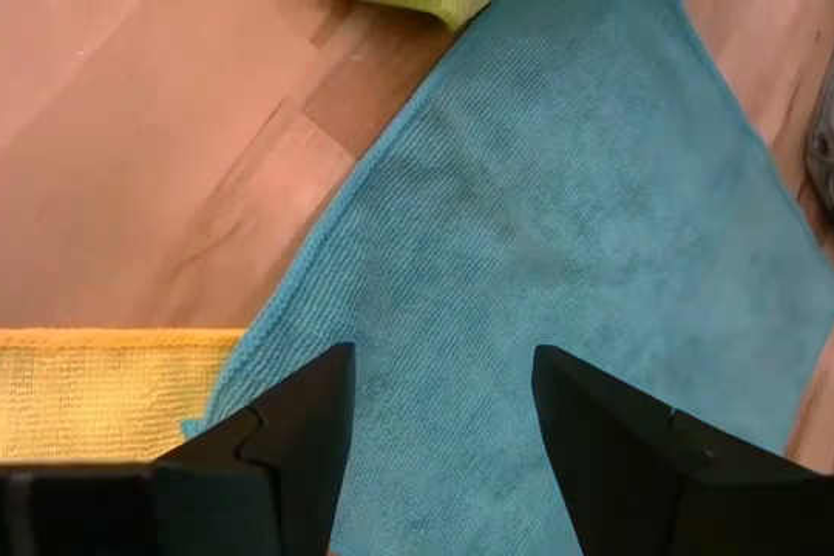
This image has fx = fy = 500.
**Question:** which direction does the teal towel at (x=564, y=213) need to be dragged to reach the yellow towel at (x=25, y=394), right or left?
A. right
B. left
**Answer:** B

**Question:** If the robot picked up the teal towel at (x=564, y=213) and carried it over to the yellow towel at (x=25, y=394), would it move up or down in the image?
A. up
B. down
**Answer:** B

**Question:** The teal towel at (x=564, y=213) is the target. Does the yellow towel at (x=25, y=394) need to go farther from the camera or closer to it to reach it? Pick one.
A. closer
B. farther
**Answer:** B

